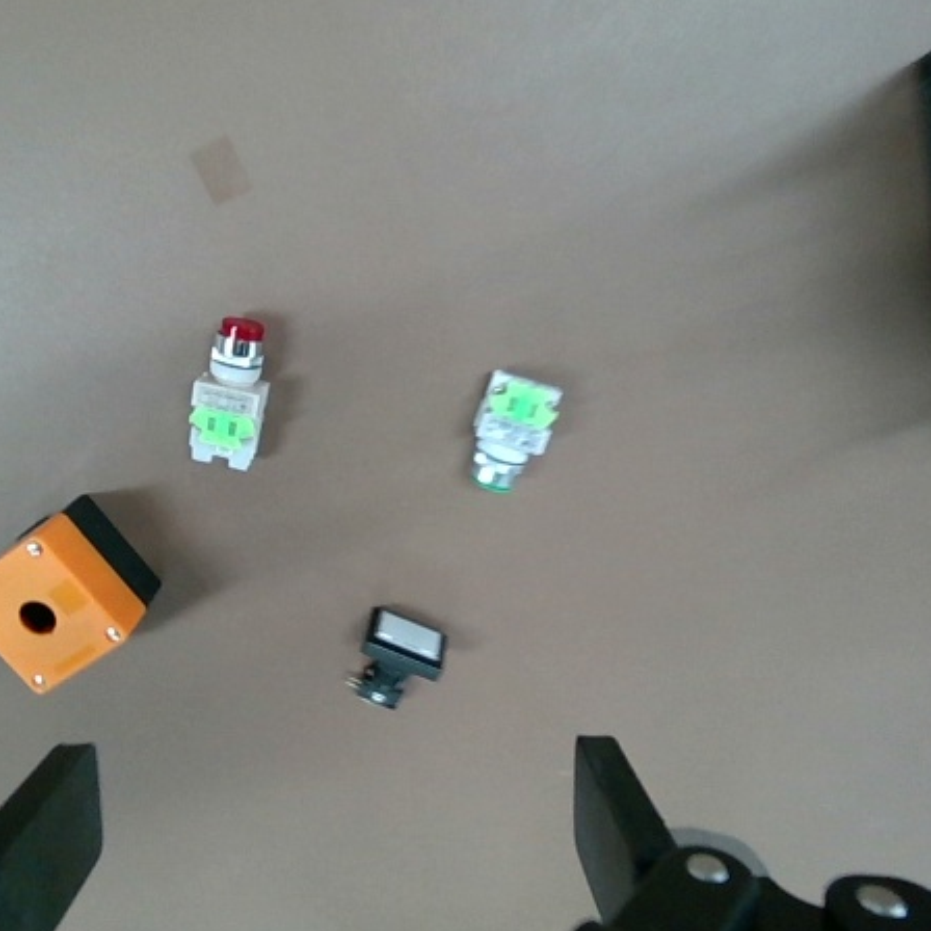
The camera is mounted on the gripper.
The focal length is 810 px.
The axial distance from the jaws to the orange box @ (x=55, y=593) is 27.3cm.
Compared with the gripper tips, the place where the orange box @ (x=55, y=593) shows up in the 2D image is higher.
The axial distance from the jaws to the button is 28.2cm.
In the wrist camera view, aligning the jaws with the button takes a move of 7.9cm to the left and 6.9cm up.
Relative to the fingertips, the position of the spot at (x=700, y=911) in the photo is lower.
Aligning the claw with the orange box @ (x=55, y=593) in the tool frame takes 17.6cm to the left and 3.8cm down.
